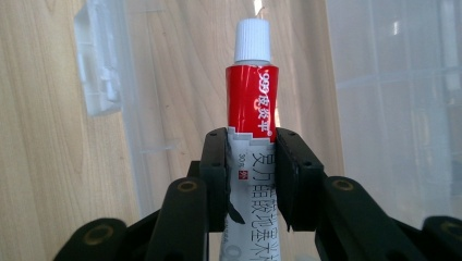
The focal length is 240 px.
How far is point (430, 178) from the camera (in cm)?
27.2
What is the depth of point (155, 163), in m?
0.221
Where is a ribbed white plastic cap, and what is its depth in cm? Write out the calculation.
Position in the image: (252, 32)
Opposite edges: (252, 19), (252, 59)
Span in pixels = 59 − 19 = 40 px
Actual span ≈ 1.7 cm
Distance from the camera = focal length × actual span / span in pixels = 240 × 1.7 / 40 = 10.2 cm
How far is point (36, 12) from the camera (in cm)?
20.1
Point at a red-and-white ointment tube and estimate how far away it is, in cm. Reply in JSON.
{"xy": [251, 238], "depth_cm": 9.4}
